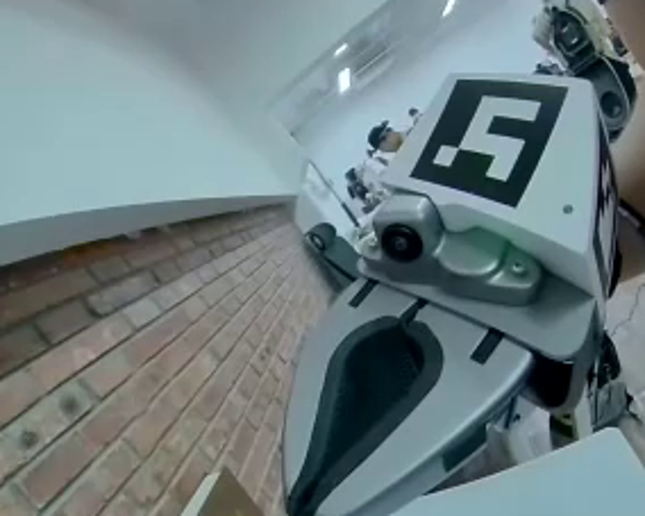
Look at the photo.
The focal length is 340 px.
what is distance of the spot at pixel column 459, row 369 to the camera Answer: 5.3 inches
Distance of the spot at pixel column 255, row 308 from the lens? Answer: 47.3 inches
Does the spot at pixel column 200, row 185 lie beyond 60 inches of the camera? (yes/no) Answer: no
How far does the spot at pixel column 280, row 396 lie from the point of view of this shot? Answer: 38.2 inches
Could you estimate how far the spot at pixel column 148, row 87 is from the camera? Answer: 50.7 inches
Nearer to camera: the spot at pixel column 112, row 303, or the spot at pixel column 334, row 226? Answer: the spot at pixel column 112, row 303
